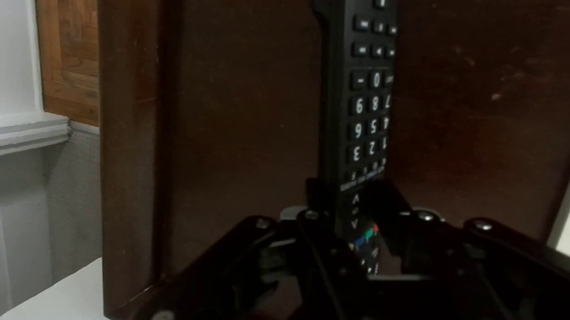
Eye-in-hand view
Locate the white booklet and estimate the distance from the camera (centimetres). Not in the image
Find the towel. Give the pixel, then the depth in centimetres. No towel visible
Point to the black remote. (x=361, y=104)
